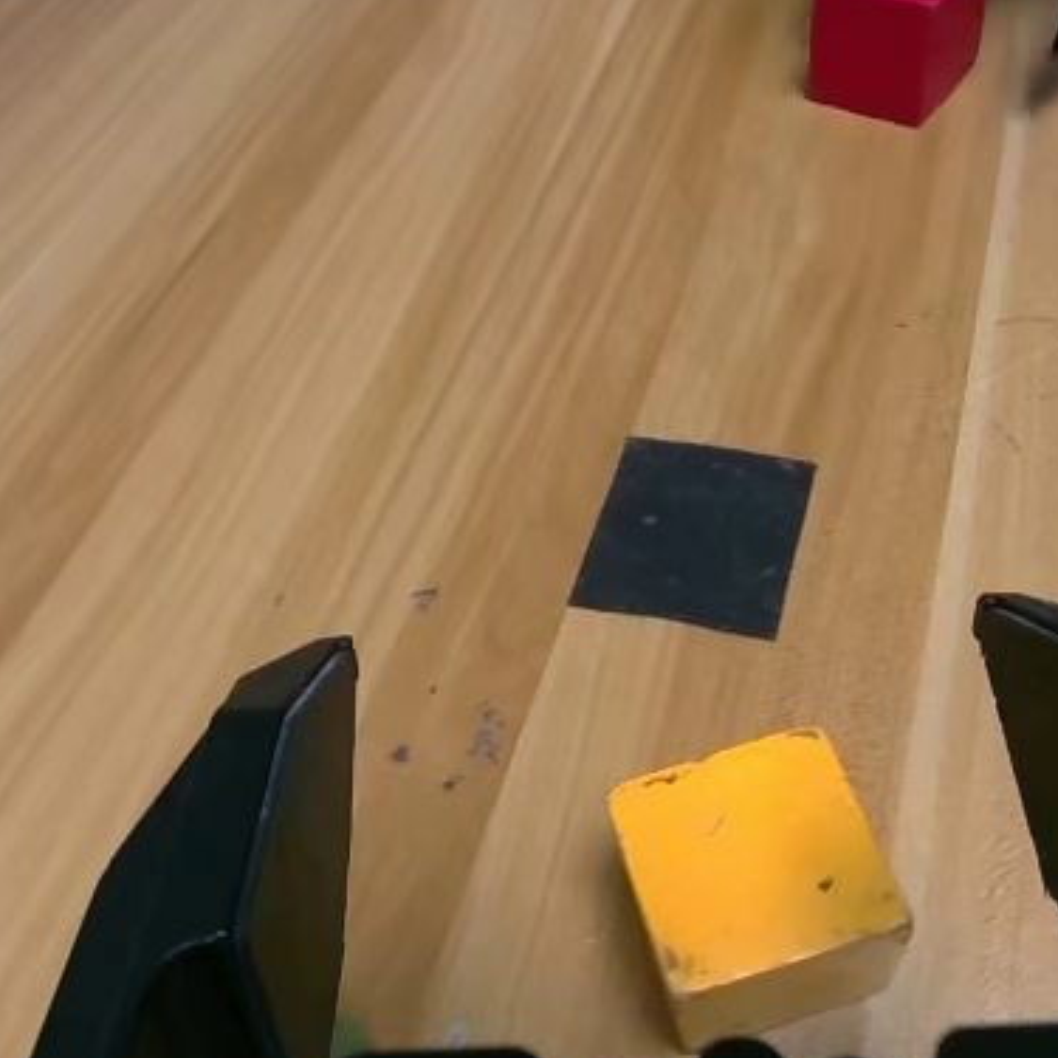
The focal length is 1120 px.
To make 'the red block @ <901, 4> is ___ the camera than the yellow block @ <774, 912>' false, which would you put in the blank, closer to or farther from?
Closer to

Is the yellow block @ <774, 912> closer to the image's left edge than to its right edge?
No

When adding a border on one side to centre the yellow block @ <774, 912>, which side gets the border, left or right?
Right

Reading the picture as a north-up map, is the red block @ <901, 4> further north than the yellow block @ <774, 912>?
Yes

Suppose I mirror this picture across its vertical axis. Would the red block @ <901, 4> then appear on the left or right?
Left

